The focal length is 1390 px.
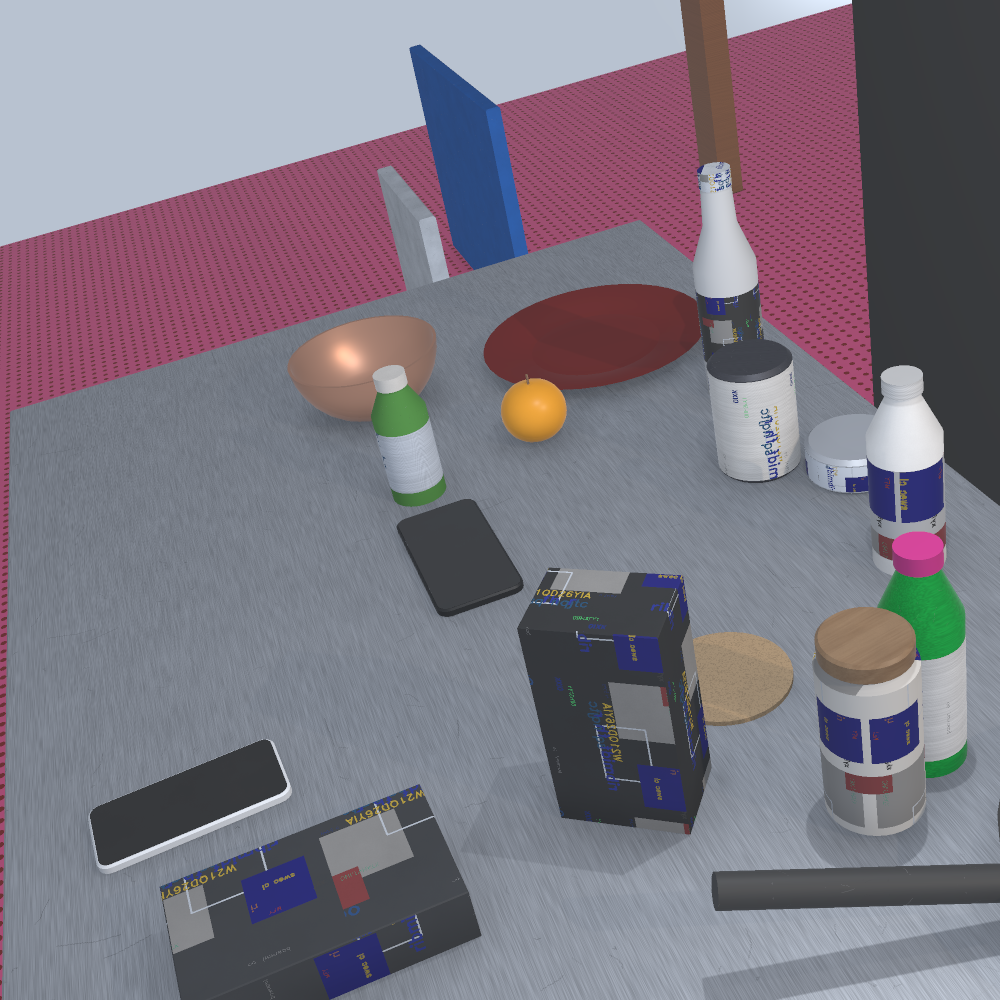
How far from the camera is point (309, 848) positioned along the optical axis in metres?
0.905

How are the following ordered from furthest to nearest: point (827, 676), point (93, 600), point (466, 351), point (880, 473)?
point (466, 351), point (93, 600), point (880, 473), point (827, 676)

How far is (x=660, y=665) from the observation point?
0.831 m

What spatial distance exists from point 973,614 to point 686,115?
4.276 m

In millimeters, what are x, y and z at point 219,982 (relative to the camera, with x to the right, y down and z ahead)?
(-167, 288, 826)

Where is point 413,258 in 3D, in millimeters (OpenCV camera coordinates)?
(-195, -543, 3117)

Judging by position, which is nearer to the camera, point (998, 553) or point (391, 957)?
point (391, 957)

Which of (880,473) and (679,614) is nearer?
(679,614)

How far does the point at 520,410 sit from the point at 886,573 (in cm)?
40.1

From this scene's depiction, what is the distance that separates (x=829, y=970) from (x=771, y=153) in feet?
13.342

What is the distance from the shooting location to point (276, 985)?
0.831m

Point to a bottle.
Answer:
[724,268]

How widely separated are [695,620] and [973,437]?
0.880 m

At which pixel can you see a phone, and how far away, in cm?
[459, 557], 121.5 cm

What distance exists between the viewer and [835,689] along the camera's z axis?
81.8 cm

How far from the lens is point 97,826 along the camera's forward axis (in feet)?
3.322

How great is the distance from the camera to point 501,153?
3.461 m

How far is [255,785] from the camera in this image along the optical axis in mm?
1017

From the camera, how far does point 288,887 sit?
880mm
